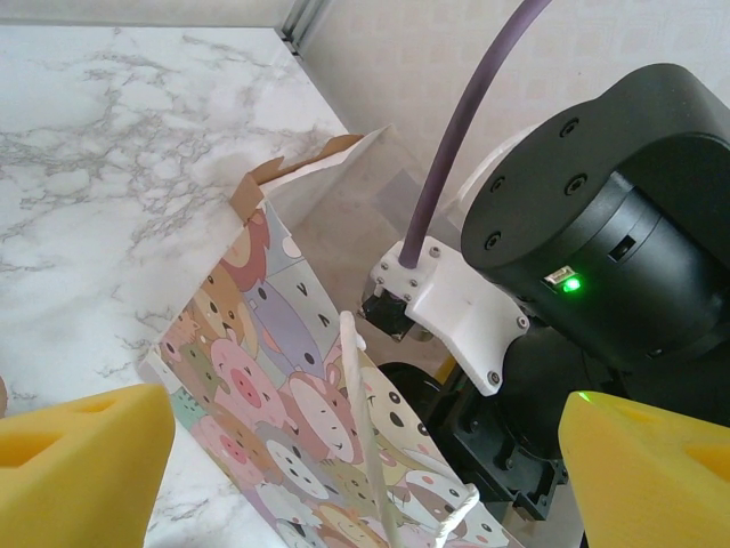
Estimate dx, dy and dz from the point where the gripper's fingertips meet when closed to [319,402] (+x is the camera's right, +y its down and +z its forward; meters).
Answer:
(-0.022, 0.034, 0.123)

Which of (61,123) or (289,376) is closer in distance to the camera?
(289,376)

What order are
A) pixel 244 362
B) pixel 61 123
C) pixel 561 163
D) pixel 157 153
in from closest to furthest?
1. pixel 561 163
2. pixel 244 362
3. pixel 61 123
4. pixel 157 153

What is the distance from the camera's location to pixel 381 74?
70.3 cm

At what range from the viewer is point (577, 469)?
0.089m

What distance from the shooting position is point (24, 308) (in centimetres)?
34.6

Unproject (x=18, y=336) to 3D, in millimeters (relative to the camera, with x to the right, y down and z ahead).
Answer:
(-262, 49, 336)

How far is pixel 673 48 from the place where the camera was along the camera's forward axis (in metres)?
0.476

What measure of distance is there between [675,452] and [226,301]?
0.658 ft

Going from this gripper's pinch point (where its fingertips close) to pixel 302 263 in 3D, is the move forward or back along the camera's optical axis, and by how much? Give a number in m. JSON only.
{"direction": "forward", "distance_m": 0.083}

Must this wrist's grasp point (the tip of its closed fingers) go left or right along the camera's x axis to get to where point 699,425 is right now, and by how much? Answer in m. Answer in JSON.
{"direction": "right", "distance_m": 0.056}

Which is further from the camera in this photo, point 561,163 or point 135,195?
point 135,195

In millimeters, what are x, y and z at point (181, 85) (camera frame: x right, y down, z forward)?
(-222, -228, 541)

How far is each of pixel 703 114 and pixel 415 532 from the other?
219 millimetres

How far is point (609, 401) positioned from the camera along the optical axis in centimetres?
8.4

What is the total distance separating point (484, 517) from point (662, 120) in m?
0.170

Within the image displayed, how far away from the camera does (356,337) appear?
0.179 m

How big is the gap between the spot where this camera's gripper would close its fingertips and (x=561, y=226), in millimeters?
61

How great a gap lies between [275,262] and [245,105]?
0.468 m

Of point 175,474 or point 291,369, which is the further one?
point 175,474

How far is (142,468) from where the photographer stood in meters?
0.084

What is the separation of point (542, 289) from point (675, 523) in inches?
2.44

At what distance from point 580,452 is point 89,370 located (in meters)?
0.374

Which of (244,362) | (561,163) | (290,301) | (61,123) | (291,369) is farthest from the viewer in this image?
(61,123)

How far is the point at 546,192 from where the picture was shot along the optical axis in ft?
0.378

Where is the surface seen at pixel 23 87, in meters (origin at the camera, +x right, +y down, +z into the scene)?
(-0.328, -0.178, 0.427)

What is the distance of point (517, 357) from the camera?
194 mm
